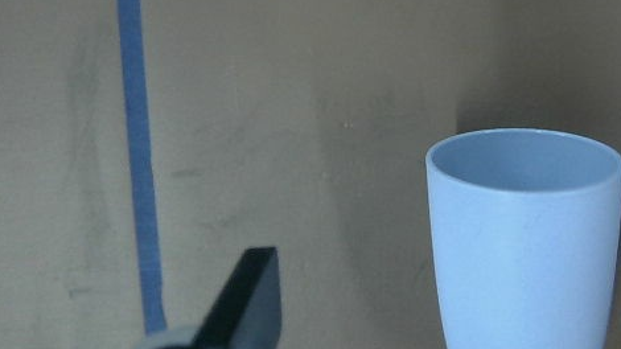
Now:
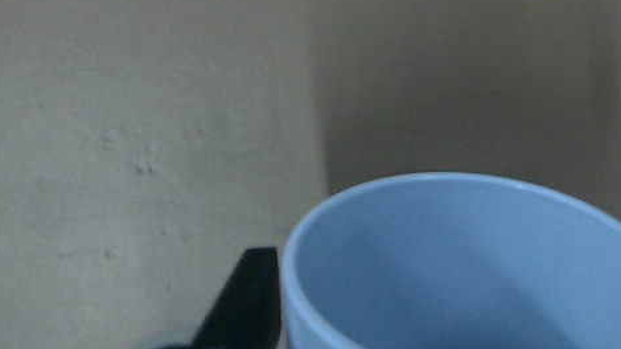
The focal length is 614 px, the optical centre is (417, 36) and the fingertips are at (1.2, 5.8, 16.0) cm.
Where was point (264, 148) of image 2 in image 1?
[413, 113]
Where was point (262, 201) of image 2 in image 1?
[411, 144]
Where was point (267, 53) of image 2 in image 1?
[418, 58]
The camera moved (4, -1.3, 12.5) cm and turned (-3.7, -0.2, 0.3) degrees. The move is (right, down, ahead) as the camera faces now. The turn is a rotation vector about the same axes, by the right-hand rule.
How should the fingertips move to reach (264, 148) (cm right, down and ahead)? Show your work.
In image 1: (413, 113)
Lens distortion: small
With the camera's turn undone = (413, 113) rotated by (3.7, 0.2, -0.3) degrees = (415, 73)
Disparity in x = 415 - 264 = 151 px
Pixels from centre = 415 - 417 = -2 px
Depth = (focal length · move right - pixels from centre · move ahead) / disparity = (614 · 4 - (-2) · 12.5) / 151 = (2456 - (-25)) / 151 = 2481 / 151 = 16.4 cm
Right of the camera = (x - centre x) · depth / focal length = (264 - 417) · 16.4 / 614 = -4.1 cm
Down from the camera = (y - centre y) · depth / focal length = (148 - 36) · 16.4 / 614 = 3.0 cm
From the fingertips = (right, down, depth) - fingertips = (-4.1, 3.0, 16.4) - (1.2, 5.8, 16.0) = (-5.3, -2.8, 0.4) cm
Between the fingers? no
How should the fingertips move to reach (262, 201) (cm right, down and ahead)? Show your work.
In image 1: (411, 144)
Lens distortion: small
With the camera's turn undone = (411, 144) rotated by (3.7, 0.2, -0.3) degrees = (414, 104)
Disparity in x = 414 - 262 = 152 px
Pixels from centre = 414 - 417 = -3 px
Depth = (focal length · move right - pixels from centre · move ahead) / disparity = (614 · 4 - (-3) · 12.5) / 152 = (2456 - (-37.5)) / 152 = 2493.5 / 152 = 16.4 cm
Right of the camera = (x - centre x) · depth / focal length = (262 - 417) · 16.4 / 614 = -4.1 cm
Down from the camera = (y - centre y) · depth / focal length = (201 - 36) · 16.4 / 614 = 4.4 cm
From the fingertips = (right, down, depth) - fingertips = (-4.1, 4.4, 16.4) - (1.2, 5.8, 16.0) = (-5.3, -1.4, 0.4) cm
Between the fingers? no
